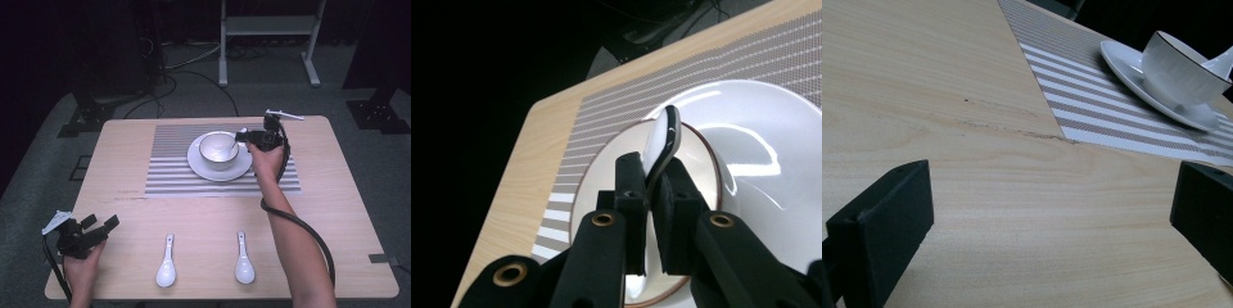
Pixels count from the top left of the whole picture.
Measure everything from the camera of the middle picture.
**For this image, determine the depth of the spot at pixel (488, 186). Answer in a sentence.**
It's about 1071 millimeters away.

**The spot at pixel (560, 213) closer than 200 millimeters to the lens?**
no

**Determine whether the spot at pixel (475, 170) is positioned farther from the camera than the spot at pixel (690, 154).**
yes

